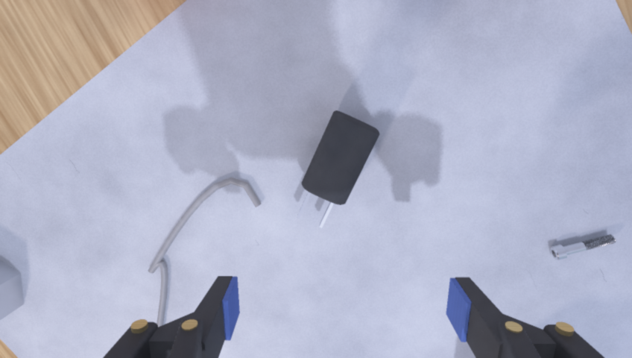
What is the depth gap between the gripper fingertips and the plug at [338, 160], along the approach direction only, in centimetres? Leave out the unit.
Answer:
4.1
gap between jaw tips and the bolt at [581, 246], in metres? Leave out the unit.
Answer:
0.138
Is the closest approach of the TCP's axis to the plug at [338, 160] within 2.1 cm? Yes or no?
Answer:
No
